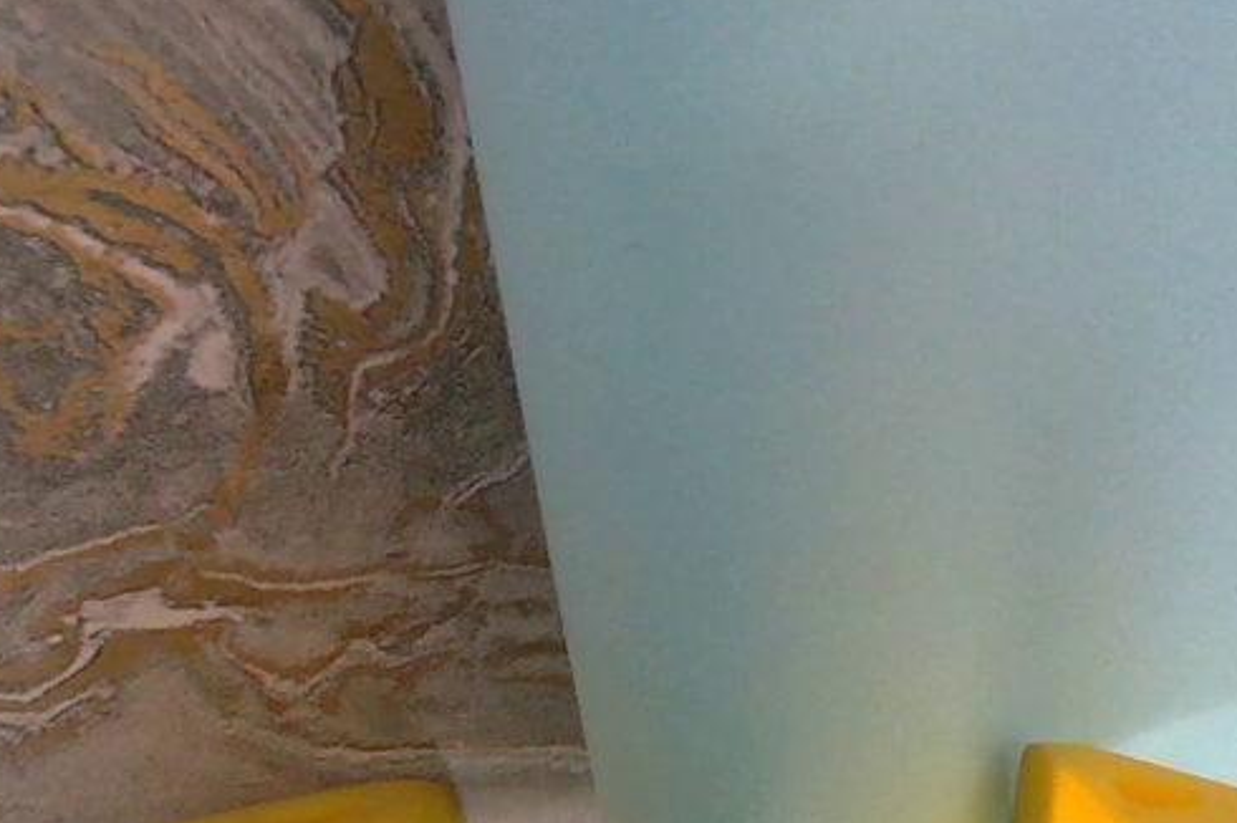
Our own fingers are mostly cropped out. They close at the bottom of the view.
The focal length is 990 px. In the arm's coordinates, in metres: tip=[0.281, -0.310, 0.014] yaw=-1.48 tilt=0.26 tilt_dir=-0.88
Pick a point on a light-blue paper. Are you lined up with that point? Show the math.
Light-blue paper: at (988, 203)
Going straight down, the gripper lands at: (714, 799)
Gap right in the picture ≈ 0.022 m
Gap up in the picture ≈ 0.055 m
Picture right, in the arm's axes = (cos(yaw), sin(yaw)) = (cos(-1.48), sin(-1.48)) = (0.091, -0.996)
Picture up, in the arm's axes = (-sin(yaw), cos(yaw)) = (0.996, 0.091)
Move = gap right × picture right + gap up × picture up = 0.022 × (0.091, -0.996) + 0.055 × (0.996, 0.091) = (0.057, -0.017) m
Goal = tip + move = (0.281, -0.310) + (0.057, -0.017) = (0.338, -0.327) m
Distance to move = √(0.057² + (-0.017)²) = 0.059 m
Lined up (within 0.02 m)? 0.059 ≥ 0.02, so no
